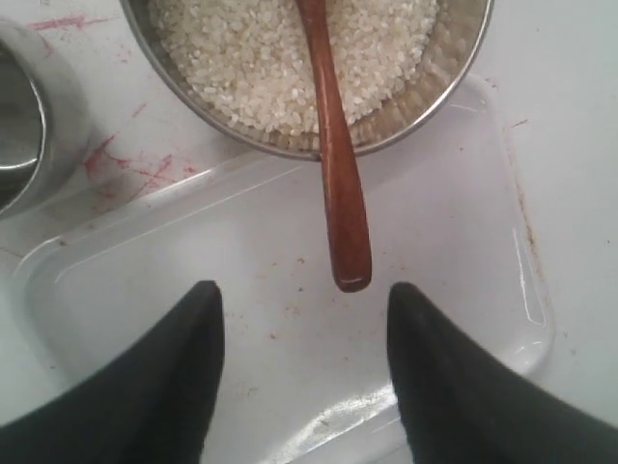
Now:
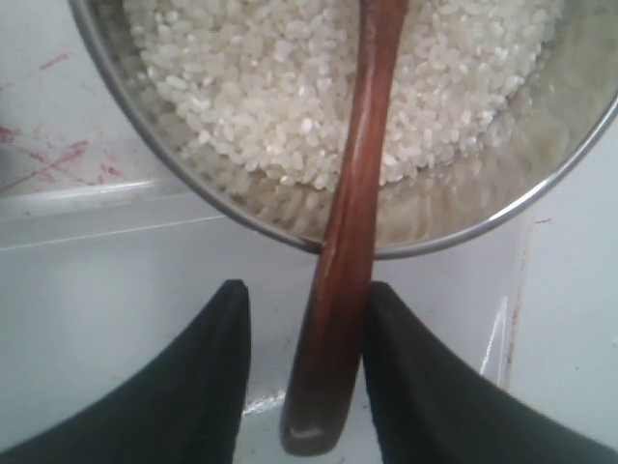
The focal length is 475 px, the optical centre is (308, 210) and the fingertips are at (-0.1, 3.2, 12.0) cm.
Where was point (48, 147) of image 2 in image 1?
[149, 164]
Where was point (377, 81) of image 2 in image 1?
[320, 47]
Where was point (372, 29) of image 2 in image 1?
[309, 20]
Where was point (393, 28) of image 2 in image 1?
[320, 14]
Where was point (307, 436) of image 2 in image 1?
[352, 281]
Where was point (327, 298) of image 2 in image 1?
[332, 180]
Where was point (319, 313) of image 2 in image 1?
[330, 192]
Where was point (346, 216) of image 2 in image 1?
[326, 130]
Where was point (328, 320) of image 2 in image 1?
[336, 193]
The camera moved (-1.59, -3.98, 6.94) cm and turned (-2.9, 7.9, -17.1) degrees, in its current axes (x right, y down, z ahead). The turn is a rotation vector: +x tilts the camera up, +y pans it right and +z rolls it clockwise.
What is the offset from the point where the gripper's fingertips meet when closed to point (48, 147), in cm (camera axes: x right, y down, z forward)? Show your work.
In image 1: (149, 164)
Lens distortion: small
With the camera's turn undone = (149, 164) rotated by (2.9, -7.9, 17.1) degrees = (98, 79)
Parallax in y = 79 - 147 = -68 px
Pixels from centre = 79 - 210 = -131 px
Depth = (focal length * move down - pixels from centre * move ahead) / parallax = (475 * (-3.98) - (-131) * 6.94) / (-68) = (-1890.5 - (-909.14)) / (-68) = -981.36 / (-68) = 14.4 cm
Right of the camera = (x - centre x) * depth / focal length = (48 - 308) * 14.4 / 475 = -7.9 cm
Down from the camera = (y - centre y) * depth / focal length = (147 - 210) * 14.4 / 475 = -1.9 cm
Offset = (right, down, depth) - fingertips = (-7.9, -1.9, 14.4) - (-0.1, 3.2, 12.0) = (-7.8, -5.1, 2.4) cm
If I closed now, would that point be between the fingertips? no
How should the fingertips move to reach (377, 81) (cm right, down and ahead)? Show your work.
In image 1: (320, 47)
Lens distortion: small
With the camera's turn undone = (320, 47) rotated by (2.9, -7.9, 17.1) degrees = (307, 21)
Parallax in x = 307 - 377 = -70 px
Pixels from centre = 307 - 308 = -1 px
Depth = (focal length * move right - pixels from centre * move ahead) / parallax = (475 * (-1.59) - (-1) * 6.94) / (-70) = (-755.25 - (-6.94)) / (-70) = -748.31 / (-70) = 10.7 cm
Right of the camera = (x - centre x) * depth / focal length = (377 - 308) * 10.7 / 475 = 1.6 cm
Down from the camera = (y - centre y) * depth / focal length = (81 - 210) * 10.7 / 475 = -2.9 cm
Offset = (right, down, depth) - fingertips = (1.6, -2.9, 10.7) - (-0.1, 3.2, 12.0) = (1.7, -6.1, -1.3) cm
If I closed now, would that point be between the fingertips? no
